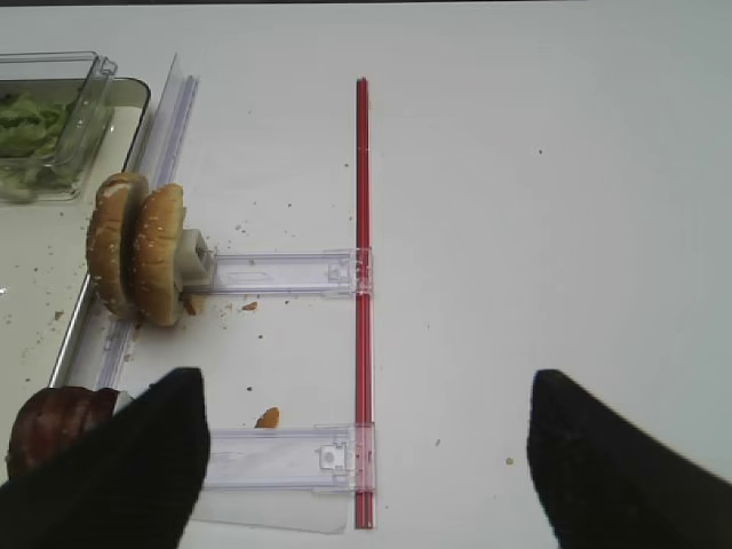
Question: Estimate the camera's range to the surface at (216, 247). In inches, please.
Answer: 16.6 in.

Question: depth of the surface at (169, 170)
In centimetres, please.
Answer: 46.9 cm.

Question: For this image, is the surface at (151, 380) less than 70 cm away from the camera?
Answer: Yep.

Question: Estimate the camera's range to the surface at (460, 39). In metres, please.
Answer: 0.583 m.

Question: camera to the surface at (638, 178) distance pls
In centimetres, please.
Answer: 46.2 cm.

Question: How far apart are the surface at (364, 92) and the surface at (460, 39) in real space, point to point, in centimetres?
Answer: 13.1 cm.

